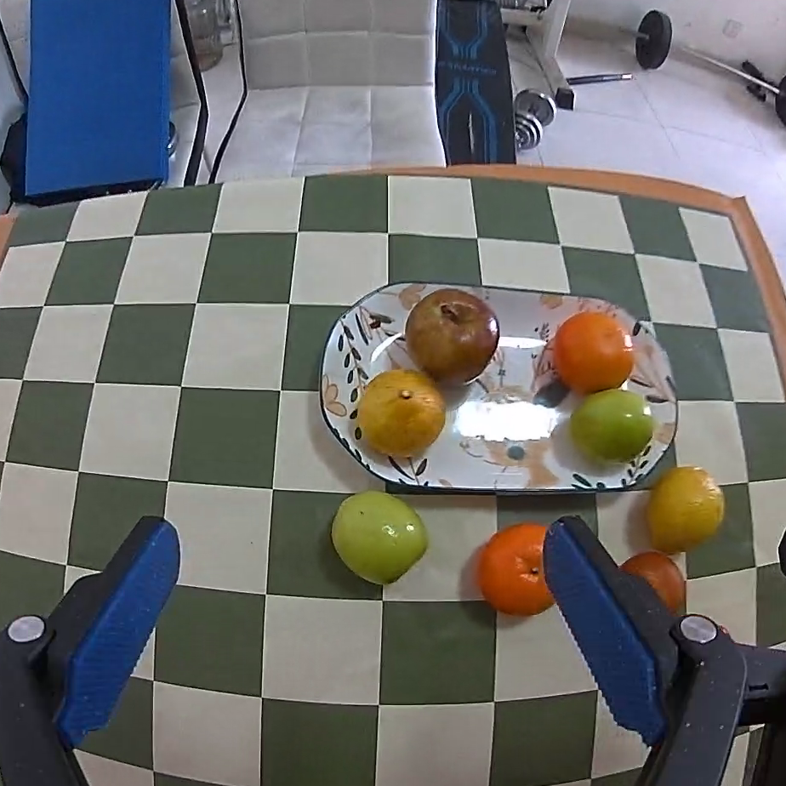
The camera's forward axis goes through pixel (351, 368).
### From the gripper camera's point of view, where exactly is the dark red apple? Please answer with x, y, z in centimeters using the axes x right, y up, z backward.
(6.1, 3.3, -33.8)

